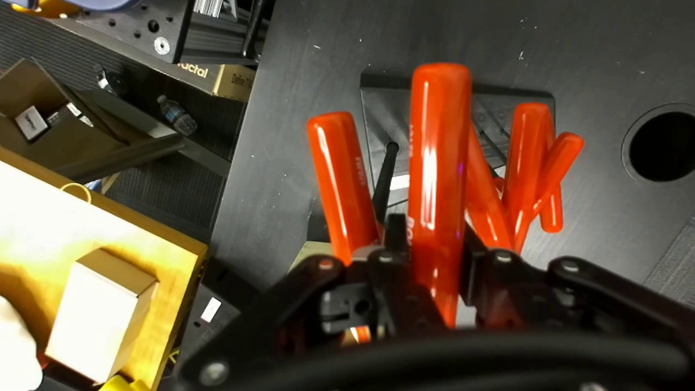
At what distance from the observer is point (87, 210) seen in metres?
0.51

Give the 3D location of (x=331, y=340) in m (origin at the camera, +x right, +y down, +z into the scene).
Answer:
(-0.006, 0.044, 0.121)

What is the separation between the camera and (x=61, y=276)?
1.786 feet

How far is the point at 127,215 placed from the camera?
516 millimetres

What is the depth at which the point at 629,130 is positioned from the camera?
1.365ft

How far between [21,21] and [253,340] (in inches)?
67.47

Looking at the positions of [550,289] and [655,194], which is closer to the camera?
[550,289]

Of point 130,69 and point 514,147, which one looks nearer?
point 514,147

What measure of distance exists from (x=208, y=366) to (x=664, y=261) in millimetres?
533

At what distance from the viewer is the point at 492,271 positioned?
0.13 m

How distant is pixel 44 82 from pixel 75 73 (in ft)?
0.88

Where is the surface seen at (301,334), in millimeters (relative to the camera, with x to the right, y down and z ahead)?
(-13, 37, 106)

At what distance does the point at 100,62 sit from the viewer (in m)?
1.30

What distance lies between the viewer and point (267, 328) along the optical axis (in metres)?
0.09

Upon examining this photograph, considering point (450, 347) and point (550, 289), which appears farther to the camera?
point (550, 289)

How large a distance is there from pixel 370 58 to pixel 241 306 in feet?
1.10

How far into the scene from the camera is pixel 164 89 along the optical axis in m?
1.31

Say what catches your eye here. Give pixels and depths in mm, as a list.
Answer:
- red handle [439,174]: 134 mm
